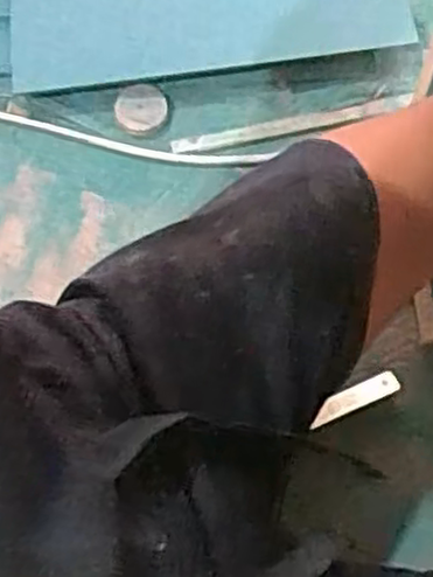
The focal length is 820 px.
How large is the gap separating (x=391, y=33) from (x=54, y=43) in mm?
396

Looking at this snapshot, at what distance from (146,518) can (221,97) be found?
58.2cm

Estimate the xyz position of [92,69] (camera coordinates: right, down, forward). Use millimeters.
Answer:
(-144, -255, 940)

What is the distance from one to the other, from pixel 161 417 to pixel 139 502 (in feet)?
0.16

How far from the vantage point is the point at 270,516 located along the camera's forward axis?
21.42 inches

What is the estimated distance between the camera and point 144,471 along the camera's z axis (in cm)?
50.7

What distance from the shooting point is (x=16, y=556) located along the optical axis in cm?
40.5

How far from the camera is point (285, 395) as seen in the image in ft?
1.91

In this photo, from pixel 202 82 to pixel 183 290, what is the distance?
17.33 inches

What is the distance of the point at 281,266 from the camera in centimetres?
58.6

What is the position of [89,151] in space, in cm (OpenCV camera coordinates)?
(-14.4, -15.8, 93.3)

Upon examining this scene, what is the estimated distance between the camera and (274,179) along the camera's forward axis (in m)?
0.63

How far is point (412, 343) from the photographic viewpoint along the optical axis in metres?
0.84

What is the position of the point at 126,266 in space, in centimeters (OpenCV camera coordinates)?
(-6.5, -1.7, 60.3)

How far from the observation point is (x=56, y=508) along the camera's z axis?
1.433 feet

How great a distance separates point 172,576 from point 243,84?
0.61 meters

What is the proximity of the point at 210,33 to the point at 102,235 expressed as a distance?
10.74 inches

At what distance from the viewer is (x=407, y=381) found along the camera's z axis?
832mm
